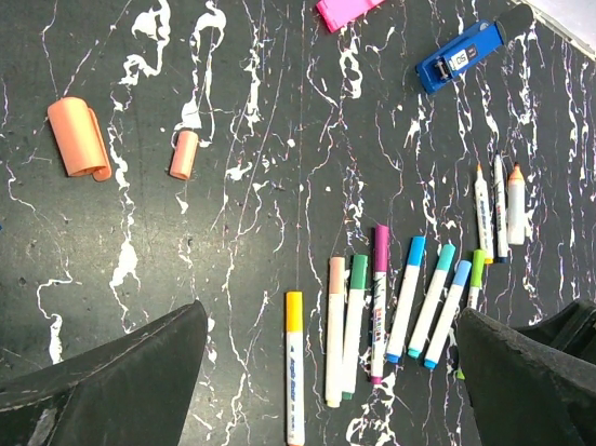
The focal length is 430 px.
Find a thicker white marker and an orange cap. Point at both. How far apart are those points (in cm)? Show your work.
Thicker white marker: pixel (418, 342), depth ≈ 40.4 cm
Orange cap: pixel (71, 118), depth ≈ 22.8 cm
Offset in the image plane ≈ 27.1 cm
Depth offset = 40.4 - 22.8 = 17.6 cm
Distance = √(offset in the image plane² + depth offset²) = √(27.1² + 17.6²) = 32.3 cm
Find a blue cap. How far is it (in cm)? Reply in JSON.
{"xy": [418, 242], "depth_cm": 41.1}
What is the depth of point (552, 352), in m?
0.10
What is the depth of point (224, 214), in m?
0.30
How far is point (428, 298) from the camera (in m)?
0.42
